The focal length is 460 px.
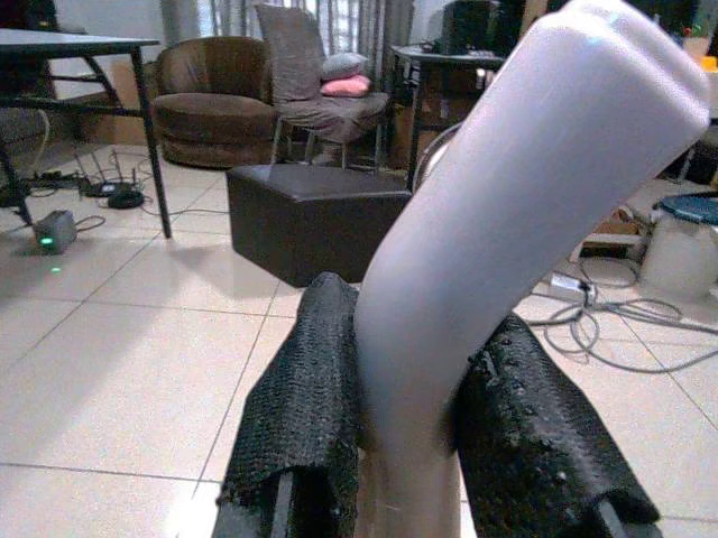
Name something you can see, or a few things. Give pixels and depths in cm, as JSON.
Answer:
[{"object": "white dustpan handle", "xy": [528, 213], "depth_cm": 5.9}]

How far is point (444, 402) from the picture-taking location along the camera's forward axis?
0.232 ft

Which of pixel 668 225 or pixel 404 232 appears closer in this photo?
pixel 404 232

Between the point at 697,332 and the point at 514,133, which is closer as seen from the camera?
the point at 514,133

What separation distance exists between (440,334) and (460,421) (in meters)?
0.02

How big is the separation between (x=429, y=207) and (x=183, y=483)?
2.840 feet

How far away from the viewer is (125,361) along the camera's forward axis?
3.324 ft

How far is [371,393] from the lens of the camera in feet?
0.24

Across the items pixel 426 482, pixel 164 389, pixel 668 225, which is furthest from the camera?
pixel 668 225

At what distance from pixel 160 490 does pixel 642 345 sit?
44.80 inches

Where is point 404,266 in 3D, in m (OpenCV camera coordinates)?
(0.006, 0.000, 0.067)

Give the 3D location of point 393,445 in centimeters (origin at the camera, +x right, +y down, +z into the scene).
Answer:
(0.5, 3.0, 7.5)

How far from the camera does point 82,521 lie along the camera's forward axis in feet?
2.33

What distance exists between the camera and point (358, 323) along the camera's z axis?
7.3 cm

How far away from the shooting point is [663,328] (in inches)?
48.00

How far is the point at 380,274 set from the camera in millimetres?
70

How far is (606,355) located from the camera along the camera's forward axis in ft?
3.65
